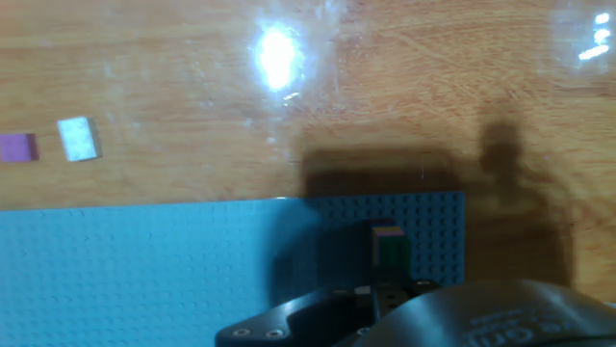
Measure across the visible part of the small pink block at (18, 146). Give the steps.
Physical span ≈ 1.6 cm
Opposite edges: (18, 134), (18, 161)
Span in the image = 161 - 134 = 27 px
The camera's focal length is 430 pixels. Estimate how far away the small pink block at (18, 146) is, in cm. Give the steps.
Depth = focal length · physical span / span in the image = 430 · 1.6 / 27 = 25.5 cm
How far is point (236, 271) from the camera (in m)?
0.281
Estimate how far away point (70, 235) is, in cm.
27.5
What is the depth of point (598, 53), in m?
0.274
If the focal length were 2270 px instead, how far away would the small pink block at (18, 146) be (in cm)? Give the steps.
Depth = focal length · physical span / span in the image = 2270 · 1.6 / 27 = 134.5 cm
